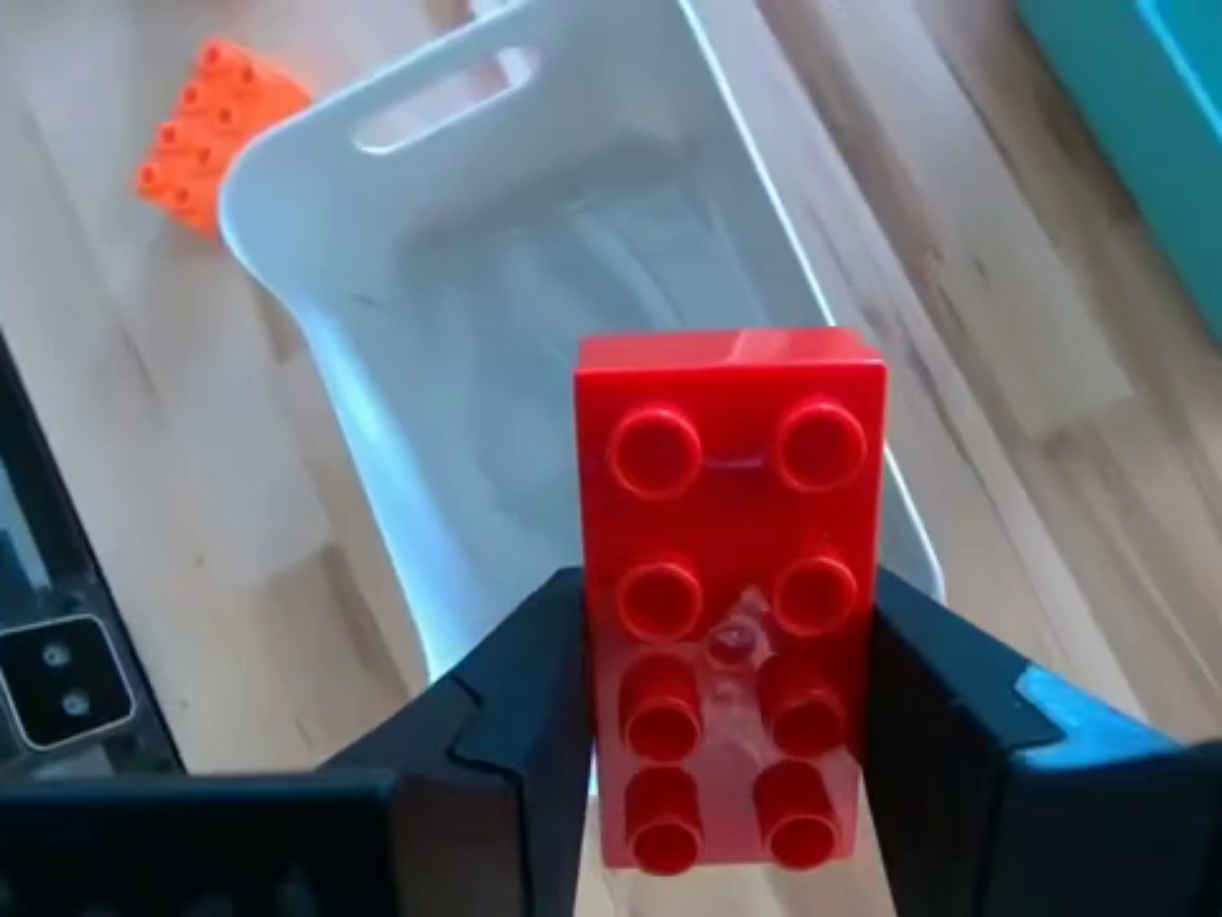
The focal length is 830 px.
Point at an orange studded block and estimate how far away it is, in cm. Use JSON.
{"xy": [243, 98], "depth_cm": 29.3}
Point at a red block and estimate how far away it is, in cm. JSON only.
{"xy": [729, 416], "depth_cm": 8.4}
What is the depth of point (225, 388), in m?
0.312
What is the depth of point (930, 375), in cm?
27.1
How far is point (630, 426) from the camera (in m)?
0.082
